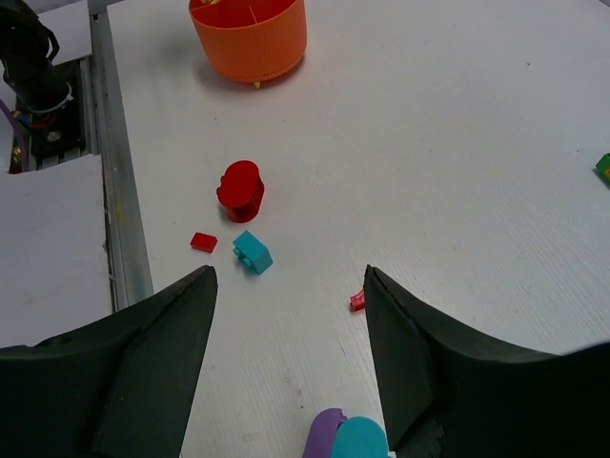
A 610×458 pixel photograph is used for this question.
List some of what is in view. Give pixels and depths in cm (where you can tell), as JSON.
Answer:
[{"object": "flat red brick", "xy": [203, 241], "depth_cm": 39.8}, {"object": "small red bowl", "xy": [240, 191], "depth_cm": 39.7}, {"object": "purple brick", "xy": [324, 434], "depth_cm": 27.2}, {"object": "small red brick", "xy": [358, 301]}, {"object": "teal brick", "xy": [360, 439], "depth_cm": 26.7}]

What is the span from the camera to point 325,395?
31.5cm

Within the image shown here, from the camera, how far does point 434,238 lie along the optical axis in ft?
1.239

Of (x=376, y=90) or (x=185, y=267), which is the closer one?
(x=185, y=267)

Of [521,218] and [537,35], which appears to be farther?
[537,35]

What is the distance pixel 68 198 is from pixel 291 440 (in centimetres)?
38.3

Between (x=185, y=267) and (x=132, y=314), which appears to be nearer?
(x=132, y=314)

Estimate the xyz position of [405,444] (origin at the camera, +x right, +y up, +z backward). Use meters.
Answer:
(0.025, -0.052, -0.093)

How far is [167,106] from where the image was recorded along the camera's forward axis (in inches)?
20.84

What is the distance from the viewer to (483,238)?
1.218ft

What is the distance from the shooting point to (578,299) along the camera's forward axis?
0.331m

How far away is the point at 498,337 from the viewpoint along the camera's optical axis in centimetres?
32.3

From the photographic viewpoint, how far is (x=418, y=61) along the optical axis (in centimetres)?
51.7

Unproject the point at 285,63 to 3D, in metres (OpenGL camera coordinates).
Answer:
(-0.027, 0.231, -0.503)

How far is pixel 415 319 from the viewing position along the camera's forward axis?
0.306ft

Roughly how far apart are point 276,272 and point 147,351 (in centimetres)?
29.1

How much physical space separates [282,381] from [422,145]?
1.000 ft

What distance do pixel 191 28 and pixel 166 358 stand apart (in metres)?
0.669
